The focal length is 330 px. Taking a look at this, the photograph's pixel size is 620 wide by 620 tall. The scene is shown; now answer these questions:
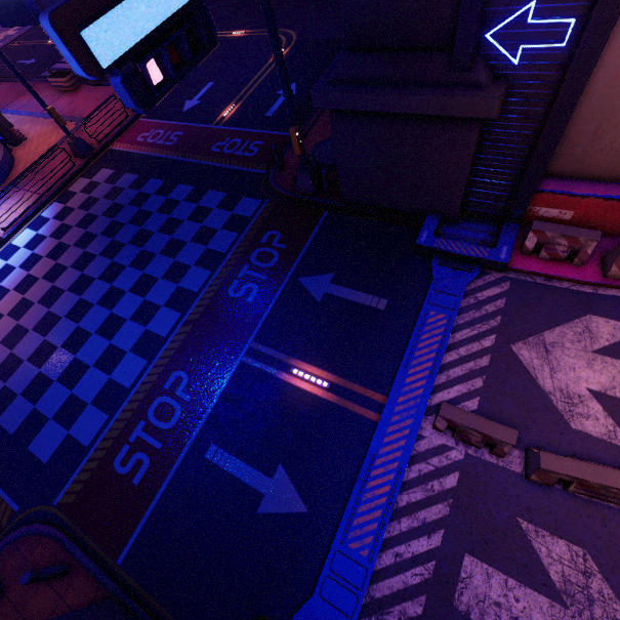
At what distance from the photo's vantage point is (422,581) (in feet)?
21.1

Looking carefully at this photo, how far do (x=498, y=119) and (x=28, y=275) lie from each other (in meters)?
17.5

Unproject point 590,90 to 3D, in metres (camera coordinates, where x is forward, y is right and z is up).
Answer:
(7.07, 5.98, 4.68)

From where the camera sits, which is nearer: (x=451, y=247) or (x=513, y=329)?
(x=513, y=329)

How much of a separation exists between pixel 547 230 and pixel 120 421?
41.8 feet

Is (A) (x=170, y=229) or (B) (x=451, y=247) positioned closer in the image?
(B) (x=451, y=247)

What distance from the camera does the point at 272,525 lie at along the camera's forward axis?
737 centimetres

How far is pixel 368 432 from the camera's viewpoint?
7.94m

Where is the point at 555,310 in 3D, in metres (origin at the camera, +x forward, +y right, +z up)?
(8.54, 6.29, 0.01)

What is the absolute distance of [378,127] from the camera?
871 centimetres

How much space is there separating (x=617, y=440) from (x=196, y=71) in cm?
2598

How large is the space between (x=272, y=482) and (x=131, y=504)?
3.66m

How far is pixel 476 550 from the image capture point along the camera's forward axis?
6.52 metres

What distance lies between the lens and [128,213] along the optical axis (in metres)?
14.3

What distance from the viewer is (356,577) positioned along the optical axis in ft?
21.6

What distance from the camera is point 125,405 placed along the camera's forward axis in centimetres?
958

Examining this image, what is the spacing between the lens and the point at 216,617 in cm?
676

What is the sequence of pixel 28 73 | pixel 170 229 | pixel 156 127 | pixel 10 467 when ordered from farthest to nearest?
pixel 28 73
pixel 156 127
pixel 170 229
pixel 10 467

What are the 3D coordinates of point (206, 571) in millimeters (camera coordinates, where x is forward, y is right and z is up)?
(7179, -2269, -5701)

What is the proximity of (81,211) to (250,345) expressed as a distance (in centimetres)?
1186

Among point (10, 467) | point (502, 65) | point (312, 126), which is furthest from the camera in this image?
point (312, 126)

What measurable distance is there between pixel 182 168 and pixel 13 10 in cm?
699

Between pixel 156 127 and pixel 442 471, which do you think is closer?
pixel 442 471
